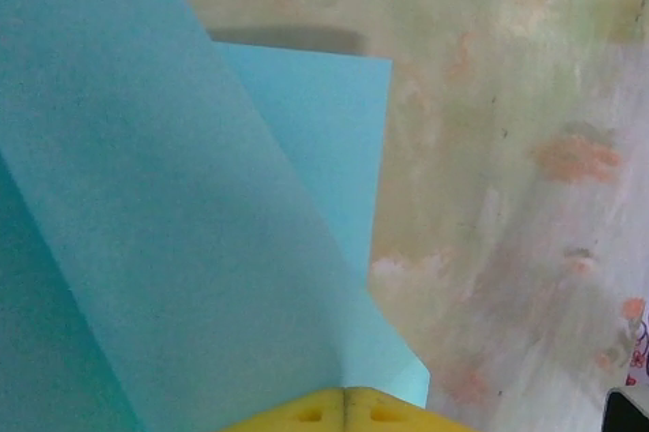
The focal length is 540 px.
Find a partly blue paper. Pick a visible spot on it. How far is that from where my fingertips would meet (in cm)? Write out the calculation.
Where the fingertips would meet: pixel (345, 382), depth ≈ 9.5 cm
Partly blue paper: pixel (225, 307), depth ≈ 7.1 cm
Forward = object depth - fingertip depth = 7.1 - 9.5 = -2.4 cm
Right of the fingertips ≈ -1.6 cm
Down from the fingertips ≈ -1.8 cm
Straight-line distance = √(forward² + right² + down²) = √((-2.4)² + (-1.6)² + (-1.8)²) = 3.4 cm
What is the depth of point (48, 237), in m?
0.062
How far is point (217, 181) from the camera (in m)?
0.067
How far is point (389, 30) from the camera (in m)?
0.113
